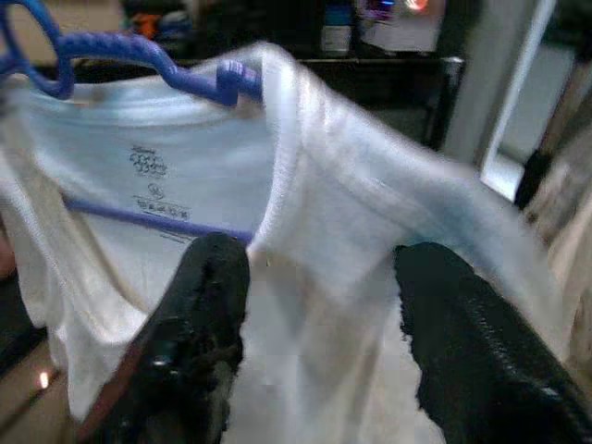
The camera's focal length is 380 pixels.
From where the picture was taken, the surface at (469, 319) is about 67 mm away.
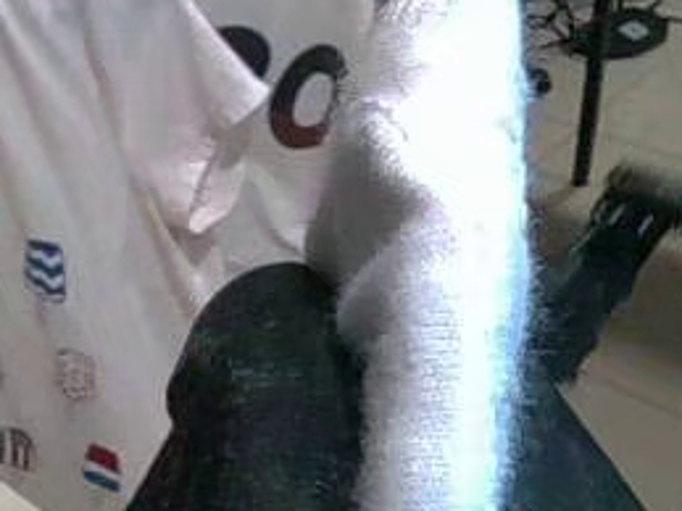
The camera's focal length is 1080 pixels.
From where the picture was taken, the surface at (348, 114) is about 75 mm away.
